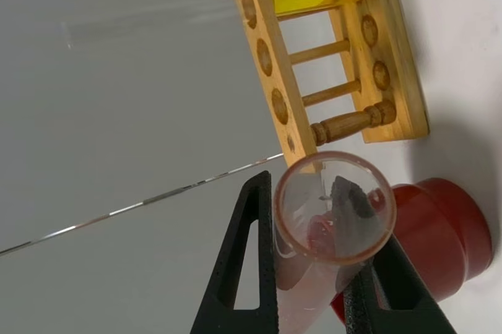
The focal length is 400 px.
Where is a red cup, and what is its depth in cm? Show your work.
Position in the image: (441, 231)
Endpoints: (414, 184), (470, 278)
Apparent size = √((470 - 414)² + (278 - 184)²) = 109 px
True size ≈ 6.5 cm
Distance = focal length · true size / apparent size = 400 · 6.5 / 109 = 23.9 cm
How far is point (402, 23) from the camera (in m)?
0.242
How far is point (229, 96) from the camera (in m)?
0.437
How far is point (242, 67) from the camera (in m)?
0.437
